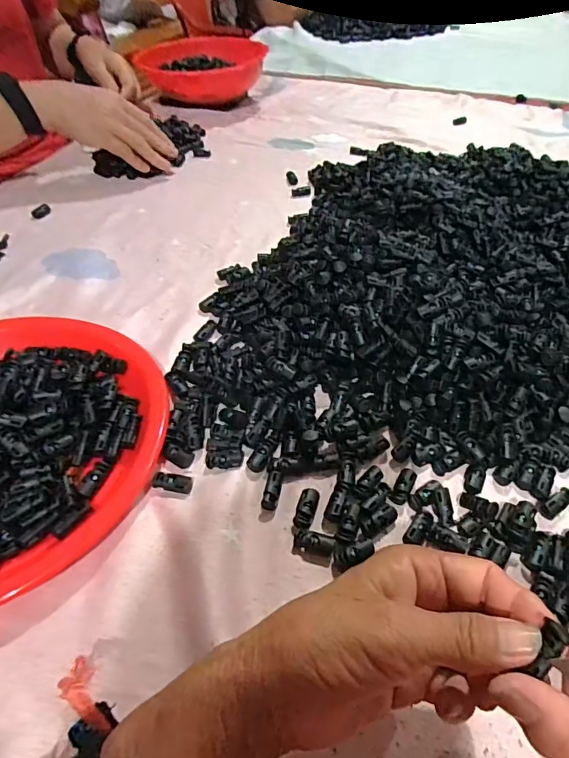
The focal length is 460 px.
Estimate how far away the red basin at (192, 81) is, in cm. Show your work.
Edges: (132, 63), (264, 63)
Physical size ≈ 25.8 cm
Size in the image = 264 − 132 = 132 px
Depth = focal length × physical size / size in the image = 460 × 25.8 / 132 = 89.9 cm
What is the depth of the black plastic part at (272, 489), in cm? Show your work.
Edges: (278, 467), (266, 512)
Physical size ≈ 3.4 cm
Size in the image = √((278 − 266)² + (512 − 467)²) = 47 px
Depth = focal length × physical size / size in the image = 460 × 3.4 / 47 = 33.3 cm
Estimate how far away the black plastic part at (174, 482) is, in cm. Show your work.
Edges: (153, 478), (192, 487)
Physical size ≈ 3.0 cm
Size in the image = √((192 − 153)² + (487 − 478)²) = 40 px
Depth = focal length × physical size / size in the image = 460 × 3.0 / 40 = 34.5 cm
